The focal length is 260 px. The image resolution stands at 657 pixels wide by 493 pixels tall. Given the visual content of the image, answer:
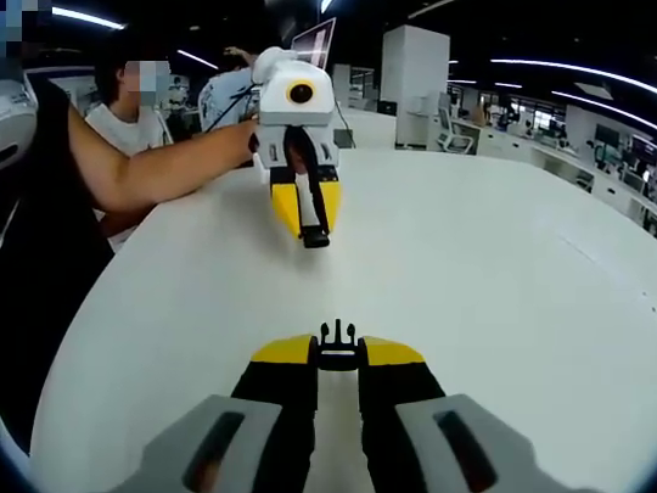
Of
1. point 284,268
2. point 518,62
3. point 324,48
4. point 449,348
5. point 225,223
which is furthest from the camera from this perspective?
point 518,62

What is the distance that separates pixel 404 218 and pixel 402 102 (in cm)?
468.8

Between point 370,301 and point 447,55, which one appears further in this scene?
point 447,55

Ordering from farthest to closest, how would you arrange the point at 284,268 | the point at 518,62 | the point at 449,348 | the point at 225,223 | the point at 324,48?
the point at 518,62 > the point at 324,48 > the point at 225,223 > the point at 284,268 > the point at 449,348

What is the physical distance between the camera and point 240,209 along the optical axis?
1.045 feet

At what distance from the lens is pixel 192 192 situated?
375 mm

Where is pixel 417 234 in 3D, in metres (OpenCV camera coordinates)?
(0.098, -0.013, 0.271)

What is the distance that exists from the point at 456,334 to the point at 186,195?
1.340 feet

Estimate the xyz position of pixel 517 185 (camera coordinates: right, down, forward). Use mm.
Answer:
(435, -132, 461)

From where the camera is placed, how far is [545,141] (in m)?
3.002

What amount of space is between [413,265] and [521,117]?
5.977 meters

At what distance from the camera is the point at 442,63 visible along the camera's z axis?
3.638 metres

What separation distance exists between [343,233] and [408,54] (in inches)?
195.02

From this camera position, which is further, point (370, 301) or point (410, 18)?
point (410, 18)

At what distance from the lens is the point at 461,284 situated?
0.652ft

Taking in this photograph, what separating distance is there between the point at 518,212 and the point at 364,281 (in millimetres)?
315

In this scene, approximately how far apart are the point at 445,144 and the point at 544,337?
3.302m

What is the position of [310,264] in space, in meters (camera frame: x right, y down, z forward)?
(-0.015, 0.016, 0.225)

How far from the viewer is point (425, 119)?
12.541ft

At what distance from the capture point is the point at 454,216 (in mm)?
313

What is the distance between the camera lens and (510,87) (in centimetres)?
373.5

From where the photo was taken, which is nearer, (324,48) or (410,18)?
(324,48)

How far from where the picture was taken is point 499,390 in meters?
0.112
